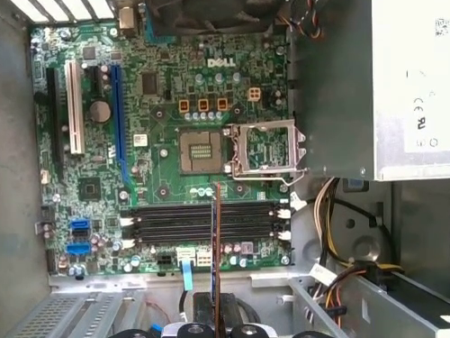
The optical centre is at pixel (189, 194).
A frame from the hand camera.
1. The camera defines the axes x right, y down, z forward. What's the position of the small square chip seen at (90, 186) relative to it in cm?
(-9.7, -0.8, 34.7)
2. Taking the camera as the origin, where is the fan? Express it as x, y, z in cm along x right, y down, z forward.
(3.4, -12.8, 23.9)
